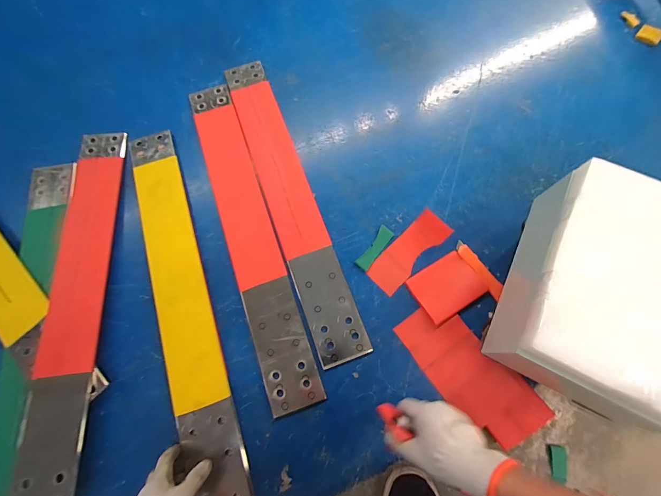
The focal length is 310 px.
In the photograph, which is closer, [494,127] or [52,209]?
[52,209]

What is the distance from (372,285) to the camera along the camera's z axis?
2.022 feet

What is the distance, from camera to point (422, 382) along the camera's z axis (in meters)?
0.57

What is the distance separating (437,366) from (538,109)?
63.5 centimetres

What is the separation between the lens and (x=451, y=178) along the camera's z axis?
68.3cm

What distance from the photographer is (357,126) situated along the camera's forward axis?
0.72m

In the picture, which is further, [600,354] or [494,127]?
[494,127]

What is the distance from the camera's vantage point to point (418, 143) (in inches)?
27.89

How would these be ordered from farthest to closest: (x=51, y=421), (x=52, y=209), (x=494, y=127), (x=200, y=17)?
1. (x=200, y=17)
2. (x=494, y=127)
3. (x=52, y=209)
4. (x=51, y=421)

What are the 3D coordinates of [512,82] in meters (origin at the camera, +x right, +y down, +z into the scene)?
(0.444, -0.407, 0.768)

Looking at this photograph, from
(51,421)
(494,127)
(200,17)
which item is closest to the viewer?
(51,421)

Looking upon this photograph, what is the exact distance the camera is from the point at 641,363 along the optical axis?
1.246 feet

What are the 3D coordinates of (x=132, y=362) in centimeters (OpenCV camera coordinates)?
(-36.0, 20.8, 56.8)

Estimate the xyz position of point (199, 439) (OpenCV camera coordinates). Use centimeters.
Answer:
(-22.1, 32.2, 53.6)

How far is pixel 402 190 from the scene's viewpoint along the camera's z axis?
0.68 meters

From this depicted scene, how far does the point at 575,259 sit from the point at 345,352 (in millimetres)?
376

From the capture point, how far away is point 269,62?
772 mm

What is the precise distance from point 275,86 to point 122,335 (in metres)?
0.63

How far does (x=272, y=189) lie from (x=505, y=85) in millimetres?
622

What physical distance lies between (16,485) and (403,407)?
625 mm

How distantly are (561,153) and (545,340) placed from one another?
1.732 feet

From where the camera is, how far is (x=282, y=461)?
1.772 ft

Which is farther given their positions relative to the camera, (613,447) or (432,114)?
(432,114)
